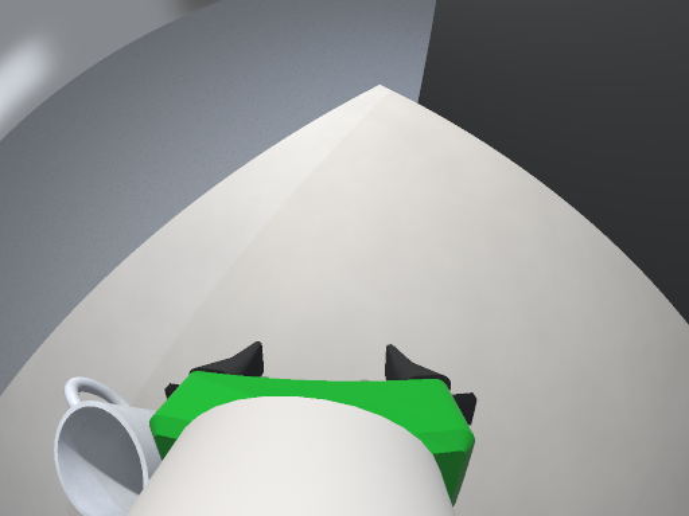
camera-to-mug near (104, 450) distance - 13.3 cm
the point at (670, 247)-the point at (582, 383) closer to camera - The point at (582, 383)
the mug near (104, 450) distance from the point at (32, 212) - 241.2 cm
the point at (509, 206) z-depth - 28.9 cm
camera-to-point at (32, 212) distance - 143.0 cm
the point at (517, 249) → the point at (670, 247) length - 33.1 cm
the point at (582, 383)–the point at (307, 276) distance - 25.4 cm
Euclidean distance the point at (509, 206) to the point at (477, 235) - 5.9 cm
